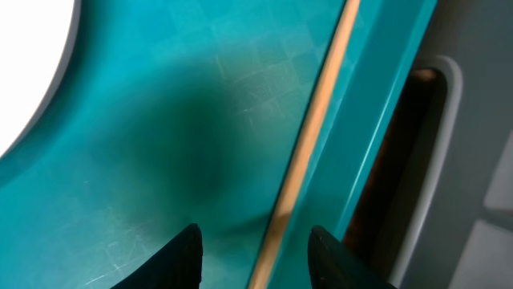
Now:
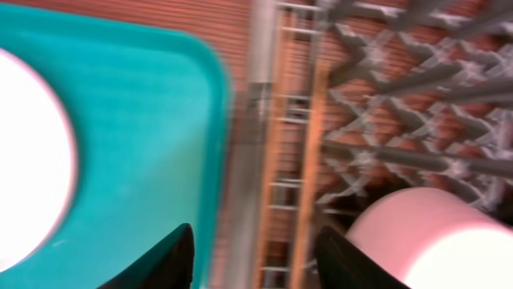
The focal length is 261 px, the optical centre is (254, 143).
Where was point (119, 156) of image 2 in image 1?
[164, 61]
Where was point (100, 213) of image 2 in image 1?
[95, 175]
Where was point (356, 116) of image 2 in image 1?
out of view
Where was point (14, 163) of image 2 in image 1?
out of view
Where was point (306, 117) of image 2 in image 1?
out of view
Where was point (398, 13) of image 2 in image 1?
out of view
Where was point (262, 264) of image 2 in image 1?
out of view
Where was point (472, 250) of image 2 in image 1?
out of view
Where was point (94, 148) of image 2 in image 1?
[112, 31]
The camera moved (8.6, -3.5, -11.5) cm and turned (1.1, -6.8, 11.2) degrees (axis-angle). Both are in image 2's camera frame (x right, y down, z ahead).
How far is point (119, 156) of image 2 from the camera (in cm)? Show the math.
Same point in image 1: (164, 61)
Lens distortion: small
Without the rotation = (164, 61) rotated by (-1.1, 6.8, -11.2) degrees = (185, 85)
Disparity in y = 85 - 156 = -71 px
Pixels from centre = 85 - 143 = -58 px
Depth = (focal length * move down - pixels from centre * move ahead) / disparity = (261 * (-3.5) - (-58) * (-11.5)) / (-71) = (-913.5 - 667) / (-71) = -1580.5 / (-71) = 22.3 cm
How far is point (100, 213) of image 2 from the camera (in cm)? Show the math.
Same point in image 1: (95, 175)
Lens distortion: small
Without the rotation = (95, 175) rotated by (-1.1, 6.8, -11.2) degrees = (143, 204)
Disparity in x = 143 - 100 = 43 px
Pixels from centre = 143 - 254 = -111 px
Depth = (focal length * move right - pixels from centre * move ahead) / disparity = (261 * 8.6 - (-111) * (-11.5)) / 43 = (2244.6 - 1276.5) / 43 = 968.1 / 43 = 22.5 cm
